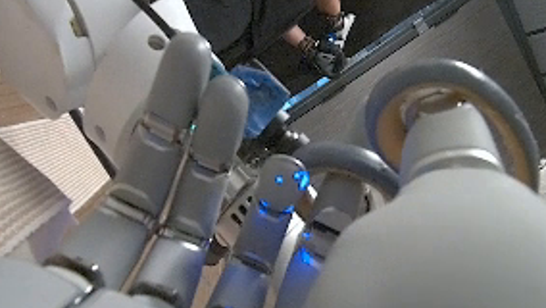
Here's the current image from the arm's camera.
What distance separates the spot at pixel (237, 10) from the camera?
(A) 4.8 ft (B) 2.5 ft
A
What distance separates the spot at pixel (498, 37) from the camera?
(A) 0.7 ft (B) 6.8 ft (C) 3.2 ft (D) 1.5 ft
B
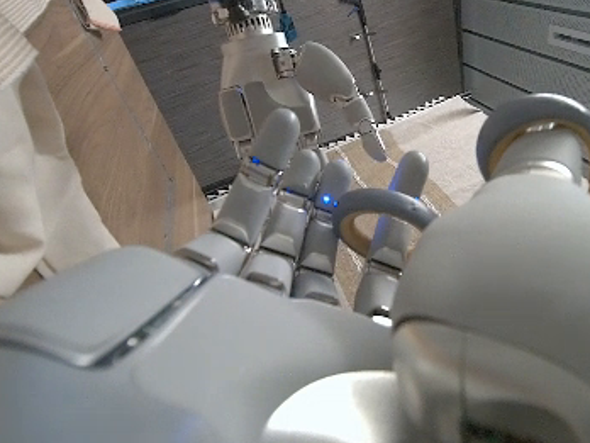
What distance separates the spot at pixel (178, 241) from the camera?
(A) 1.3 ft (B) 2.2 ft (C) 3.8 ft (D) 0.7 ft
B
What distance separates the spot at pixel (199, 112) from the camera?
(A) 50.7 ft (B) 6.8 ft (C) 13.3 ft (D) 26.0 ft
B
